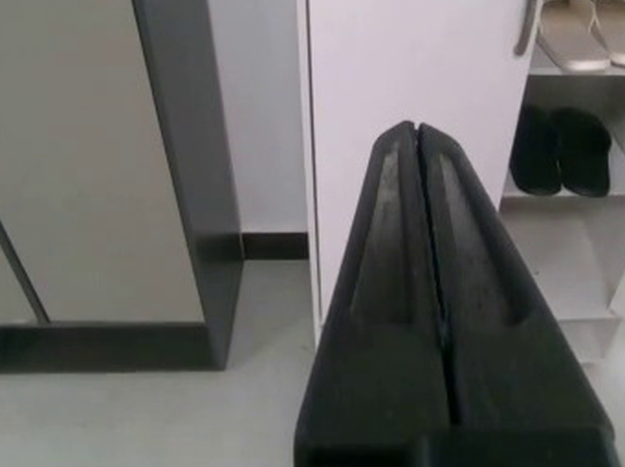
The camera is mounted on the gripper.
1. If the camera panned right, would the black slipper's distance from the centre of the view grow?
no
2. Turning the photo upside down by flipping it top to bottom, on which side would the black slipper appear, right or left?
right
